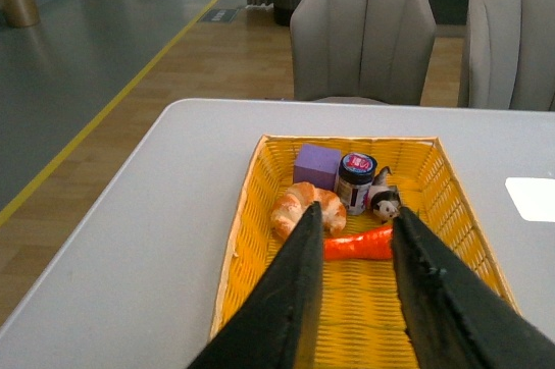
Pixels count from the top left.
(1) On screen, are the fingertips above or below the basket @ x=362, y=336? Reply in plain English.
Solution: The fingertips appear above the basket @ x=362, y=336 in the 2D image.
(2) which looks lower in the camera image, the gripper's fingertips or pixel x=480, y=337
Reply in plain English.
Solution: In the camera image, pixel x=480, y=337 appears lower than the gripper's fingertips.
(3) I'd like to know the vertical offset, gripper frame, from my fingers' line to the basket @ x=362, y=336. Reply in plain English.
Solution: Measured in the wrist cam image, the basket @ x=362, y=336's vertical distance from the end effector's aim line is 32.2 cm down.
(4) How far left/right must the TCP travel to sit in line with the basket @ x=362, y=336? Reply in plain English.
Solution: Seen from the wrist camera, the basket @ x=362, y=336 is offset from the fingertips by 3.8 cm right.
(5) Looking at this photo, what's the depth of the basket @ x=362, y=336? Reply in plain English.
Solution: In this image, the depth of the basket @ x=362, y=336 is roughly 41.9 cm.
